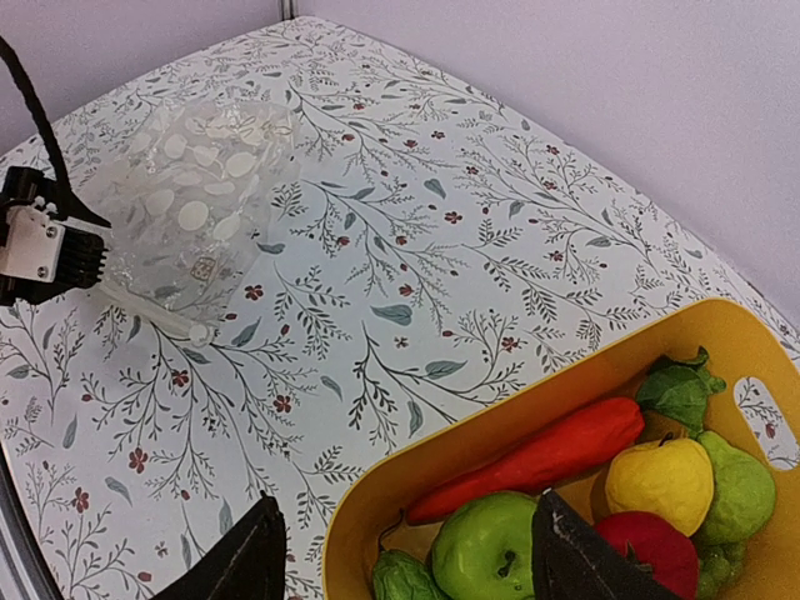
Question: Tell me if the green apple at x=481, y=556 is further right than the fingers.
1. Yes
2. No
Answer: 1

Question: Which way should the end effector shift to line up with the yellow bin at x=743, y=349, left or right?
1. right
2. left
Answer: 1

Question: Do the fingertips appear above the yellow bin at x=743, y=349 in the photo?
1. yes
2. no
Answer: 2

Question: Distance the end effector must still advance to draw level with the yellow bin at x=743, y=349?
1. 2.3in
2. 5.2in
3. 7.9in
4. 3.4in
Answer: 2

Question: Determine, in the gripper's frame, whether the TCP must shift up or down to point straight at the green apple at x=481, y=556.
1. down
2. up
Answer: 1

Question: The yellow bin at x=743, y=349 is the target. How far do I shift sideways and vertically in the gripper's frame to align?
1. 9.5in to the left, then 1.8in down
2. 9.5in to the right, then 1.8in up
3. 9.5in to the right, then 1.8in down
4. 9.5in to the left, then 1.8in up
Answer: 3

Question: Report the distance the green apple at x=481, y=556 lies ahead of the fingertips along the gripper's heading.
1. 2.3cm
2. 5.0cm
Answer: 2

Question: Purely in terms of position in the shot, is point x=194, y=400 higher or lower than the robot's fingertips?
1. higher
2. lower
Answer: 1

